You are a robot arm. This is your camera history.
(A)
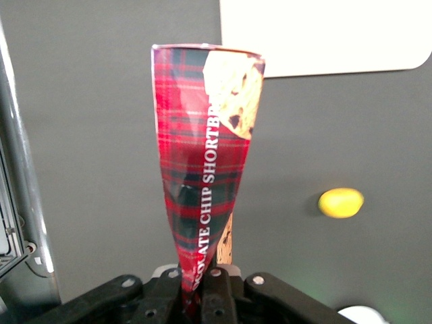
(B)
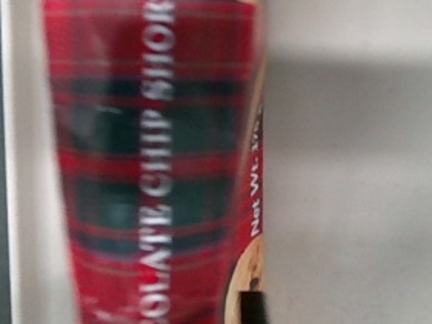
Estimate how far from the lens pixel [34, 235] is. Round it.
8in or so.
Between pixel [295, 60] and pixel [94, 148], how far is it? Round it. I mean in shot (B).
About 4in, straight-line.
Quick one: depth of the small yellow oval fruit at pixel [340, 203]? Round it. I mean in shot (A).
The depth is 20in.
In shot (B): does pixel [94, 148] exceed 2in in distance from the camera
Yes.
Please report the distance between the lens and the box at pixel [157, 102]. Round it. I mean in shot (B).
Looks like 4in.
